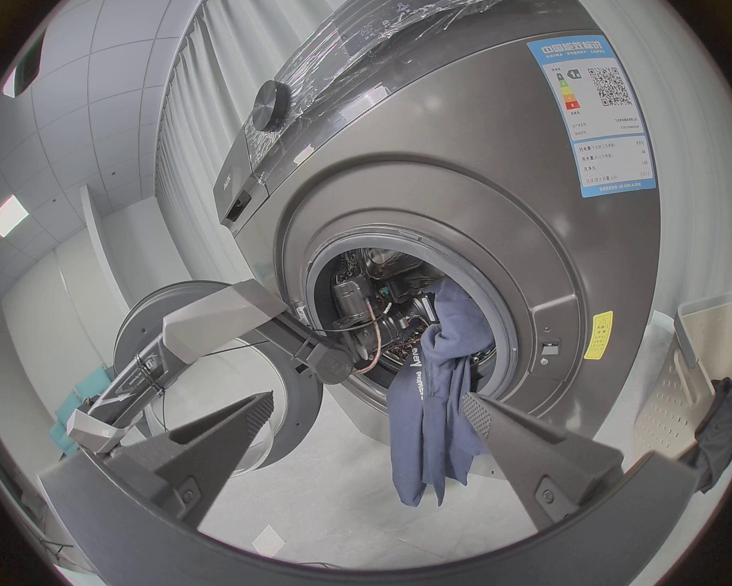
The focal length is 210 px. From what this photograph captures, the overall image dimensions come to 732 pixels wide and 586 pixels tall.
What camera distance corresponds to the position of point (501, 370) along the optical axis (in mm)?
202

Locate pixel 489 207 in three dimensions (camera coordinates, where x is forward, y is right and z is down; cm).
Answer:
(13.6, 9.4, -6.5)

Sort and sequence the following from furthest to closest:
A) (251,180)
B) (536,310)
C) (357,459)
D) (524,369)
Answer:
(357,459) → (251,180) → (524,369) → (536,310)

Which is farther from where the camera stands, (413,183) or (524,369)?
(524,369)

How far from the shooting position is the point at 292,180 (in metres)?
0.215

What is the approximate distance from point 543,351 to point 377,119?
26.2 cm

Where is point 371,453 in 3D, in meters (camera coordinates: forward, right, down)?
(0.561, 0.019, 0.517)

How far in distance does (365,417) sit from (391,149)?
0.584 m

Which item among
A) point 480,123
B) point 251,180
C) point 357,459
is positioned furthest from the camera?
point 357,459

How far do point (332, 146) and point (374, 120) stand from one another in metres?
0.049

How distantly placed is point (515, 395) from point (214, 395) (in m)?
0.504

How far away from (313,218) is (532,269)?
0.239 metres

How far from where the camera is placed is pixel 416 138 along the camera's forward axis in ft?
0.433

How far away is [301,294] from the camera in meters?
0.363

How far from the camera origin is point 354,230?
21.7 cm

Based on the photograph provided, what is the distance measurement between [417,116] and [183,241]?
3491mm

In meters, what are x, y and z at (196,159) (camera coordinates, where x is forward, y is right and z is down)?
(1.194, -1.392, -1.091)

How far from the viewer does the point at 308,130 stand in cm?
16.7

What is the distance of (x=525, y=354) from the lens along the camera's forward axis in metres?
0.178

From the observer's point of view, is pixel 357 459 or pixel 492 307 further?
pixel 357 459

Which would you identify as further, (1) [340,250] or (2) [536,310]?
(1) [340,250]

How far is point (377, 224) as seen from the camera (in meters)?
0.205

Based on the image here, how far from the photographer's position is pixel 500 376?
0.679 ft
